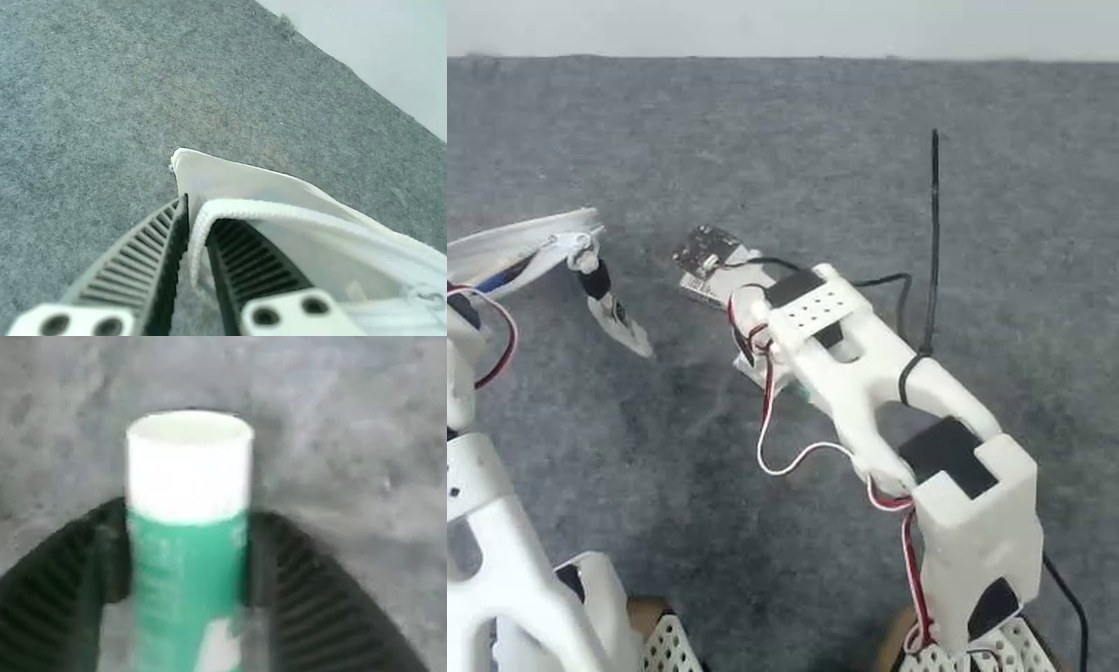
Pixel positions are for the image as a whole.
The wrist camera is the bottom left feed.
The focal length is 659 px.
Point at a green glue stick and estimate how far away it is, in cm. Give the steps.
Position in the image: (190, 451)
Opposite edges: (131, 587), (240, 592)
Size in pixels = √((240 - 131)² + (592 - 587)²) = 109 px
Physical size ≈ 1.9 cm
Depth = focal length × physical size / size in pixels = 659 × 1.9 / 109 = 11.5 cm
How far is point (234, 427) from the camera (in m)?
0.11
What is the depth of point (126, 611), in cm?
12.5
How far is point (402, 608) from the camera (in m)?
0.13
